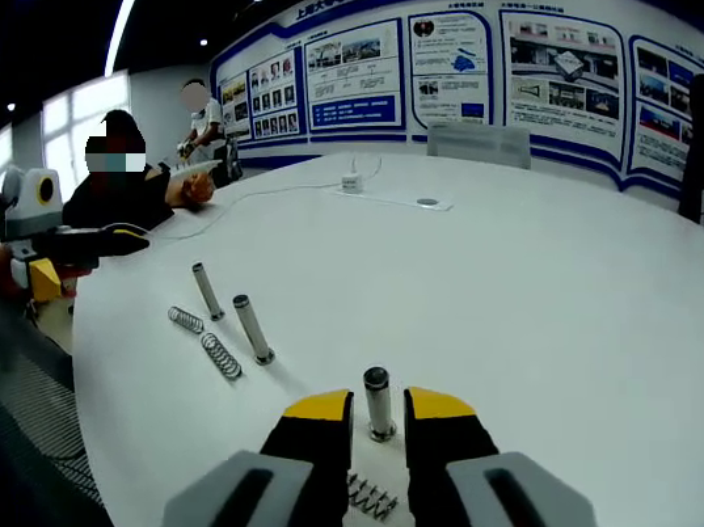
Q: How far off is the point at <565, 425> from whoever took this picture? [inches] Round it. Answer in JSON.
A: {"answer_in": 4}
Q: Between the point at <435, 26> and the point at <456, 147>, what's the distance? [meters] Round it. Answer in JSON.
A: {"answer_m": 1.53}
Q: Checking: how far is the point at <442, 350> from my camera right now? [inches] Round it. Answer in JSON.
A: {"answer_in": 8}
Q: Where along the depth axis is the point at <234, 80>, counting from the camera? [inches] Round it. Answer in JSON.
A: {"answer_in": 127}
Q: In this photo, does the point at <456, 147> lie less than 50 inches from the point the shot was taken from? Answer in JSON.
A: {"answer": true}
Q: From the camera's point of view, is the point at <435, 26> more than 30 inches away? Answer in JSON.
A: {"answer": true}
